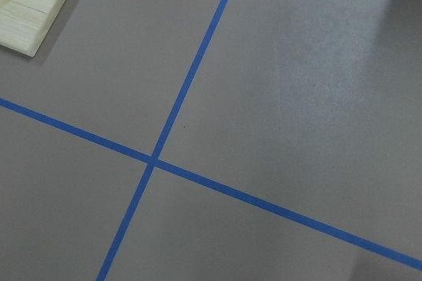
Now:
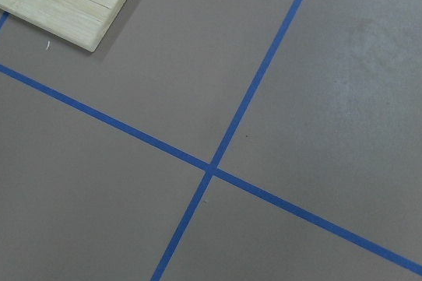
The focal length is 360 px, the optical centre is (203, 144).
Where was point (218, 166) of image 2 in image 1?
[159, 158]
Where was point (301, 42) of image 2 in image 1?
[232, 33]
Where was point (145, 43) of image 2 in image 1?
[83, 45]
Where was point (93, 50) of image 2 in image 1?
[32, 55]
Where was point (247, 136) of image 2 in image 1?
[185, 127]
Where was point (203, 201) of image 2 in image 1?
[147, 192]
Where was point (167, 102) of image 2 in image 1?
[108, 100]
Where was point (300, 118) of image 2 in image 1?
[234, 106]
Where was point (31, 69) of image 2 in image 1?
out of view
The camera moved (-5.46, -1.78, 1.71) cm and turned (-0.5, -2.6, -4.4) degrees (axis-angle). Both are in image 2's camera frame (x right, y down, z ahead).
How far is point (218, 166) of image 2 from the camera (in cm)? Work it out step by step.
Same point in image 1: (159, 158)
Lens distortion: small
Corrected for the turn = (159, 158) rotated by (0.5, 2.6, 4.4) degrees = (175, 152)
Parallax in x = 175 - 218 = -43 px
Pixels from centre = 175 - 203 = -28 px
Depth = (focal length * move right - pixels from centre * move ahead) / parallax = (360 * (-5.46) - (-28) * 1.71) / (-43) = (-1965.6 - (-47.88)) / (-43) = -1917.72 / (-43) = 44.6 cm
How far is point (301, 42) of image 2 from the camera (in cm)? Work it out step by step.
Same point in image 1: (232, 33)
Lens distortion: small
Corrected for the turn = (232, 33) rotated by (0.5, 2.6, 4.4) degrees = (257, 32)
Parallax in x = 257 - 301 = -44 px
Pixels from centre = 257 - 203 = 54 px
Depth = (focal length * move right - pixels from centre * move ahead) / parallax = (360 * (-5.46) - 54 * 1.71) / (-44) = (-1965.6 - 92.34) / (-44) = -2057.94 / (-44) = 46.8 cm
